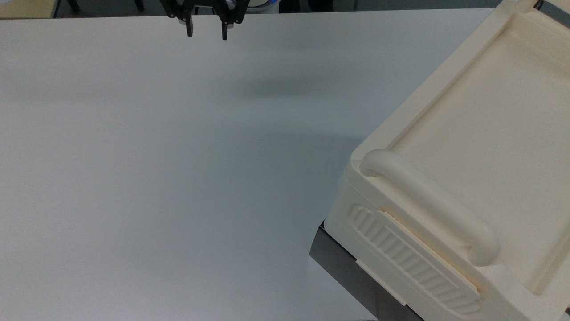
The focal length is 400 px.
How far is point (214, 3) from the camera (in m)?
0.593
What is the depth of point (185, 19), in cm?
63.0
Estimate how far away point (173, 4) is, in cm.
62.5
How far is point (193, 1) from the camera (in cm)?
58.7
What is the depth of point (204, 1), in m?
0.598
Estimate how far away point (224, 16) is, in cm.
62.6
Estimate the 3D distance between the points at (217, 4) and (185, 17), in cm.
6.5
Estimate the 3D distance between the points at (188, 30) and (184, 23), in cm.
1.2
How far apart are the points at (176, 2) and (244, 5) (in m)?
0.114
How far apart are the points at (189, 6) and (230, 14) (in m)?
0.067
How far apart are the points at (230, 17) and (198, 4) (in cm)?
5.4
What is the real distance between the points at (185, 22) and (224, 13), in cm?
7.5
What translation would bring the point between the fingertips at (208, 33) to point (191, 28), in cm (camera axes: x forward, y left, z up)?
-1.9, 2.4, 0.2
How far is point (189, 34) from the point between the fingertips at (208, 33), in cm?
3.2
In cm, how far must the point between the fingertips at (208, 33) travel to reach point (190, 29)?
3.2
